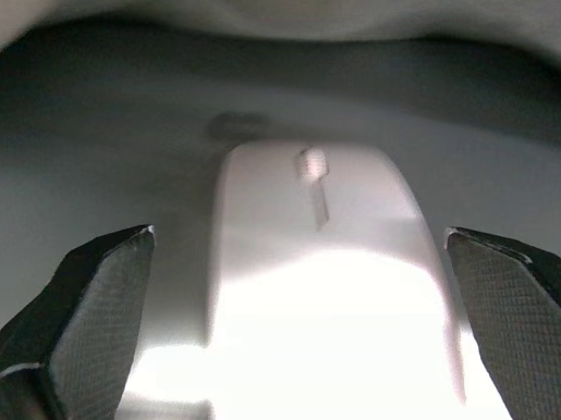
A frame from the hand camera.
Input: Depth reading at the spot at pixel (342, 369)?
Output: 0.084 metres.
Input: Let me check the distance from the spot at pixel (301, 273) to the spot at pixel (235, 312).
Output: 0.018 metres.
Input: Estimate the distance that separates the spot at pixel (282, 186) and the spot at pixel (322, 266).
Output: 0.028 metres.
Input: camera to the spot at pixel (301, 273) distance pls
Output: 0.098 metres.
Input: Out of the spot at pixel (497, 361) and the spot at pixel (282, 186), which one is the farther away?
Output: The spot at pixel (282, 186).
Input: depth of the spot at pixel (322, 266)
Output: 0.099 metres.
